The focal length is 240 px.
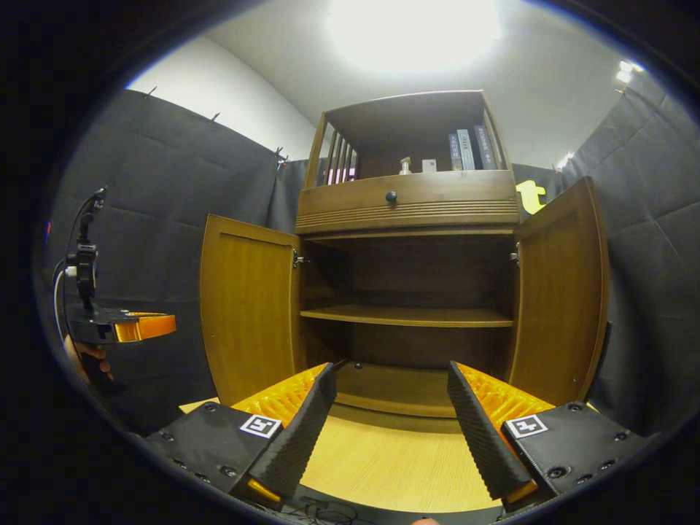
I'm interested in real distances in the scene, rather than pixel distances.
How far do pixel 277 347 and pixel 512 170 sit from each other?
737mm

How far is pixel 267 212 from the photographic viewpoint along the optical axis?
51.25 inches

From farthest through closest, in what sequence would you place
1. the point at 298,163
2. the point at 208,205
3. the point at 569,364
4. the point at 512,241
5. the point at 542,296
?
the point at 298,163 → the point at 208,205 → the point at 512,241 → the point at 542,296 → the point at 569,364

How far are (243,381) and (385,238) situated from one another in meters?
0.507

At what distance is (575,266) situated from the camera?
0.564 feet

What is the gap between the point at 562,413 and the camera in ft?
0.137

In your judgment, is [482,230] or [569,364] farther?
[482,230]

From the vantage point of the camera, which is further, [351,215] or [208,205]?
[208,205]

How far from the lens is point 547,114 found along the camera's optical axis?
97.6 cm

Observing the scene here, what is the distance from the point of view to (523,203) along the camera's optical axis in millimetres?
1022

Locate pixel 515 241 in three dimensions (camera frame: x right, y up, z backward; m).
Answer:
(0.326, 0.050, -0.380)

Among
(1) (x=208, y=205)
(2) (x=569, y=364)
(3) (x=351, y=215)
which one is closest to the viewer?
(2) (x=569, y=364)

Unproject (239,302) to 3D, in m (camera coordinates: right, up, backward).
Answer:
(-0.239, -0.094, -0.455)

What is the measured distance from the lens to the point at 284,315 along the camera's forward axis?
1.861 feet

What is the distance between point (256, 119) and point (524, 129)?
1991mm

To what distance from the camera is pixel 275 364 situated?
519 millimetres

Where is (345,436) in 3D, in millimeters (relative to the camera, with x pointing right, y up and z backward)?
(-41, -496, -443)

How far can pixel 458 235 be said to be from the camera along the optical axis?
0.465 metres

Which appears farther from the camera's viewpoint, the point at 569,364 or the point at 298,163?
the point at 298,163

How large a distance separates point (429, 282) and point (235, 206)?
1.021 metres

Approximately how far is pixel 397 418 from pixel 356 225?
0.602 metres

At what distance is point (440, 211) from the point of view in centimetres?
45.5

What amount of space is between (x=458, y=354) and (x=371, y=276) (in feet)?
1.477
